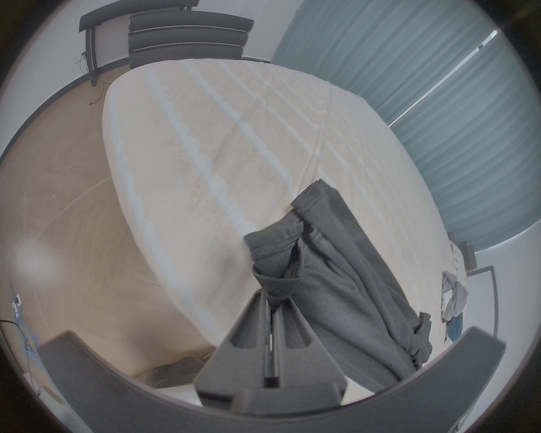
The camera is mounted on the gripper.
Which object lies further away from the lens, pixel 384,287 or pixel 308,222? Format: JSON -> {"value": "pixel 384,287"}
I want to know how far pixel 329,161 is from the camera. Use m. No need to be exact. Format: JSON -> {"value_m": 0.23}
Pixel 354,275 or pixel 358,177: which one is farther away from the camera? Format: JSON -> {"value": "pixel 358,177"}
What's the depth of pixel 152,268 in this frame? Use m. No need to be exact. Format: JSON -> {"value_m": 0.11}
